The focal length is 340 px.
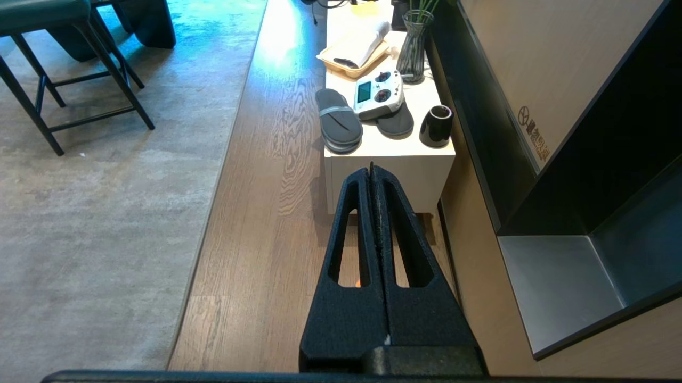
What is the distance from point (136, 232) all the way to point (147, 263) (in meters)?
0.153

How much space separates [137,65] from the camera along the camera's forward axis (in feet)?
6.573

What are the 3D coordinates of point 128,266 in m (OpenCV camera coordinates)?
(-0.755, 0.276, 1.218)

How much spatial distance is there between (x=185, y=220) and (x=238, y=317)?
46.4cm

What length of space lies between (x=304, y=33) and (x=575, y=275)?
2029 millimetres

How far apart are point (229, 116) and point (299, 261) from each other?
894 mm

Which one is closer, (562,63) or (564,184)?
(562,63)

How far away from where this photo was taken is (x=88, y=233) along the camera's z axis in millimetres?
1299

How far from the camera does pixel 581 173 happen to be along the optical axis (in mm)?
692

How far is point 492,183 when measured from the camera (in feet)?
2.967

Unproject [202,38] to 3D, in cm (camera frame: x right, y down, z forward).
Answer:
(-88.3, -98.4, 219.8)

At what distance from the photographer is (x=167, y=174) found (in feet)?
4.871

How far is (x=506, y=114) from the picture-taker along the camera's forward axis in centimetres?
82.1

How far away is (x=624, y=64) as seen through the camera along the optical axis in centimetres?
50.0

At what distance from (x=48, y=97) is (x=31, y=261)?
42.41 inches

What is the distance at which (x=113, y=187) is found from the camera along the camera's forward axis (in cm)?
144.0

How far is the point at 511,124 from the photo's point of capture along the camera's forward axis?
801 millimetres

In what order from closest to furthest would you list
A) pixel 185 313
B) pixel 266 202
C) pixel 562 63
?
1. pixel 562 63
2. pixel 185 313
3. pixel 266 202

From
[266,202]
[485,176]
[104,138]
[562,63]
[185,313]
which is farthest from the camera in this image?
[104,138]

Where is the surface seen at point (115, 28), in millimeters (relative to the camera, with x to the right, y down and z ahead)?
(-1491, -1080, 2261)

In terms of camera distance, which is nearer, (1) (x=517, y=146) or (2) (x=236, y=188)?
(1) (x=517, y=146)

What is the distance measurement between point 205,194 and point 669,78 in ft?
4.617

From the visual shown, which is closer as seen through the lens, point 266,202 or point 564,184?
point 564,184
